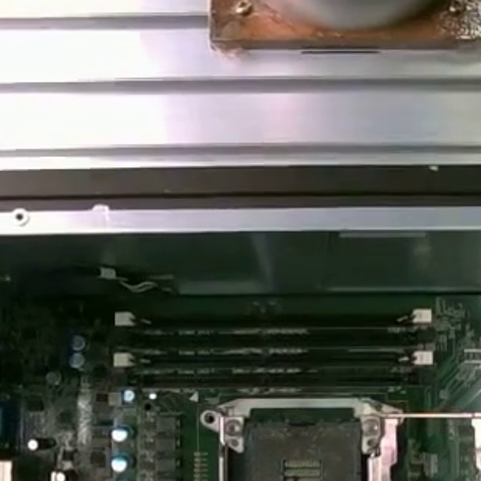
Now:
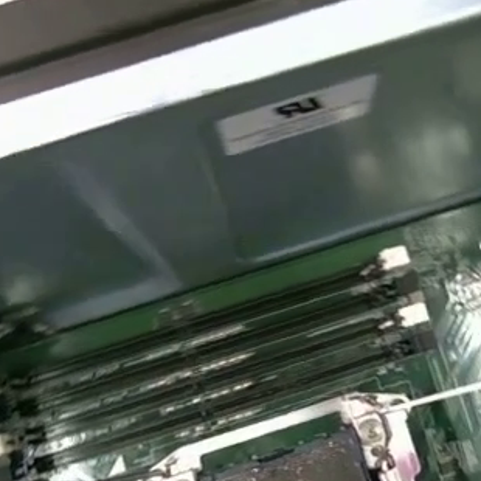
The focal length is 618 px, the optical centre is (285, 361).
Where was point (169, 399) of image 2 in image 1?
[241, 364]
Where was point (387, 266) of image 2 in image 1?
[415, 320]
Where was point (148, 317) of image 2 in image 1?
[244, 304]
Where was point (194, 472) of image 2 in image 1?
[244, 418]
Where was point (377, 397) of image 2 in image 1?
[382, 406]
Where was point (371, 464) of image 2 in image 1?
[364, 450]
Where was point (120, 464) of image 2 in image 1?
[195, 397]
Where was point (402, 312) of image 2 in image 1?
[416, 354]
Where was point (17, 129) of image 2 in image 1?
[259, 221]
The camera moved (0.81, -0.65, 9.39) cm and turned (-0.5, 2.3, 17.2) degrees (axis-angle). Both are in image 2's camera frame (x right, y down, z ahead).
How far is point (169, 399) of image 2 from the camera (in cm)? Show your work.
Same point in image 1: (241, 364)
Lens distortion: small
Without the rotation = (241, 364) rotated by (0.5, -2.3, -17.2) degrees = (218, 375)
Parallax in x = 218 - 169 = 49 px
Pixels from centre = 218 - 285 = -67 px
Depth = (focal length * move right - pixels from centre * move ahead) / parallax = (618 * 0.81 - (-67) * 9.39) / 49 = (500.58 - (-629.13)) / 49 = 1129.71 / 49 = 23.1 cm
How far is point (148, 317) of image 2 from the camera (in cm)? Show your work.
Same point in image 1: (244, 304)
Lens distortion: small
Without the rotation = (244, 304) rotated by (0.5, -2.3, -17.2) degrees = (203, 317)
Parallax in x = 203 - 148 = 55 px
Pixels from centre = 203 - 285 = -82 px
Depth = (focal length * move right - pixels from centre * move ahead) / parallax = (618 * 0.81 - (-82) * 9.39) / 55 = (500.58 - (-769.98)) / 55 = 1270.56 / 55 = 23.1 cm
